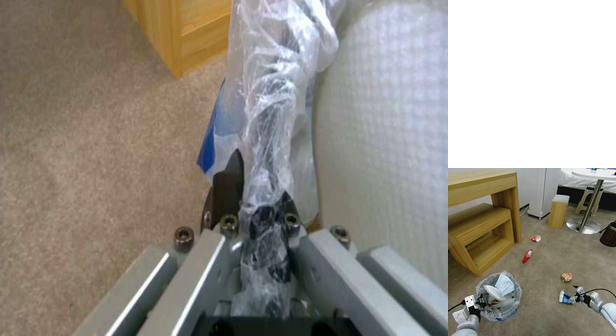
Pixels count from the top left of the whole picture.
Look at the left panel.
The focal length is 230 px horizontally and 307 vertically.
(1) From the camera, how far is the trash bin near (267, 93), in inches? Digits only.
Solution: 4.5
(2) The point at (61, 141) or the point at (271, 42): which one is nearer the camera?
Solution: point at (271, 42)
(3) What is the distance between the camera and the point at (287, 19), in inches? Digits only.
Solution: 4.6
(4) What distance is the point at (356, 296) from the camera at, in inches? Digits only.
Solution: 2.6
